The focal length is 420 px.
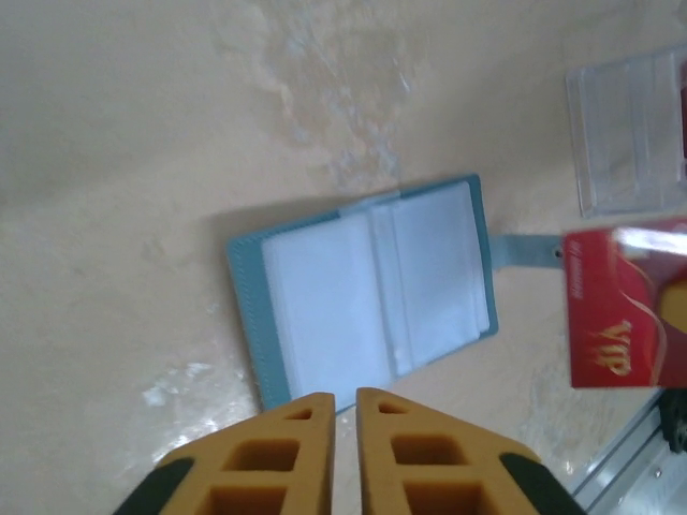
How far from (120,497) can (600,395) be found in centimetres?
36.2

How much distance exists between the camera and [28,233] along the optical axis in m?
0.152

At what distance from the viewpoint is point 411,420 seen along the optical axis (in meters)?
0.075

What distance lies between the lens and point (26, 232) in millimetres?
152

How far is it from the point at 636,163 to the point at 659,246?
0.221 metres

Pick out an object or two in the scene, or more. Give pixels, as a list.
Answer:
- clear plastic case (633, 140)

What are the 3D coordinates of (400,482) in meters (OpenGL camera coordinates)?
(0.009, -0.032, -0.058)

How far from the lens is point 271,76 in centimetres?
19.0

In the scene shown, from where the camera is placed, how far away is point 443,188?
236 mm

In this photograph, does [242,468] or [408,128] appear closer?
[242,468]

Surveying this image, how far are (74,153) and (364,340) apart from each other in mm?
152

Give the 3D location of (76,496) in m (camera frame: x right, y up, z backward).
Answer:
(-0.107, -0.098, -0.168)

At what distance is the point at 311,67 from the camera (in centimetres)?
19.9

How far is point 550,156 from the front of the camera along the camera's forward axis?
0.289 meters

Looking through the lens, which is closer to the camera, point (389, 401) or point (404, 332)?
point (389, 401)

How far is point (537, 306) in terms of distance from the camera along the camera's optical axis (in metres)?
0.299

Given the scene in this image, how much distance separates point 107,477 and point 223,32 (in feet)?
0.638

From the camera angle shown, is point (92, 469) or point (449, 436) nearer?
point (449, 436)
